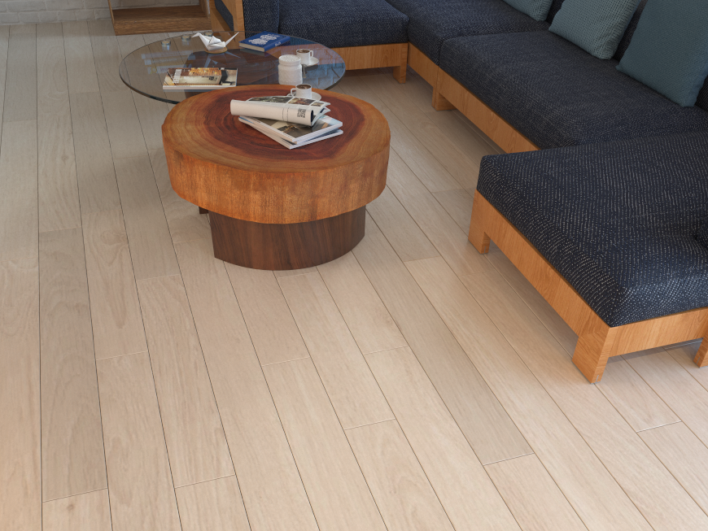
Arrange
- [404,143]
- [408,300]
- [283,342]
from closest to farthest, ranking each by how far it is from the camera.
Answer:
1. [283,342]
2. [408,300]
3. [404,143]

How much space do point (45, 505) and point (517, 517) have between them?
51.5 inches

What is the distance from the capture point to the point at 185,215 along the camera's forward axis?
3.29 metres

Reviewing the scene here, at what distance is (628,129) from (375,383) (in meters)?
1.69

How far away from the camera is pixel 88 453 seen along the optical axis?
2052 millimetres

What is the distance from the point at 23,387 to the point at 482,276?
5.74ft

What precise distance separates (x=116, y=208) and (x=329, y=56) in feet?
4.36

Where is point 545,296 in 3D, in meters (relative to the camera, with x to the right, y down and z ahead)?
(0.69, 0.11, 2.58)

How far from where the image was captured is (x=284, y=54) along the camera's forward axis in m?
3.84

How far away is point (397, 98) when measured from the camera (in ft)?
15.0

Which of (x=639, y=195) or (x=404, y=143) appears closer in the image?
(x=639, y=195)

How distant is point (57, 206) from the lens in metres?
3.33

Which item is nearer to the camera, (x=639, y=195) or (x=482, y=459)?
(x=482, y=459)

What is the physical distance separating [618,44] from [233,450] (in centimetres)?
299

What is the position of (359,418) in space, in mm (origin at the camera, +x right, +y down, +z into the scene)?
(16, 478, 2199)

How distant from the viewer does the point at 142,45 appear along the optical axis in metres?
5.30

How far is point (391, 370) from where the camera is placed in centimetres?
240

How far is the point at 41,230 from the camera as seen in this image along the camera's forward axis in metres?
3.15

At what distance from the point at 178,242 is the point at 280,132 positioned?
672mm

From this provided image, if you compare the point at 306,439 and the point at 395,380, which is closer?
the point at 306,439

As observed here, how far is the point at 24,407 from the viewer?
2.21m

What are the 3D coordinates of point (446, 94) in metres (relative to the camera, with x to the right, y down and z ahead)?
(0.52, -0.94, 4.26)

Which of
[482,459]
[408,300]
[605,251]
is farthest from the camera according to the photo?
[408,300]
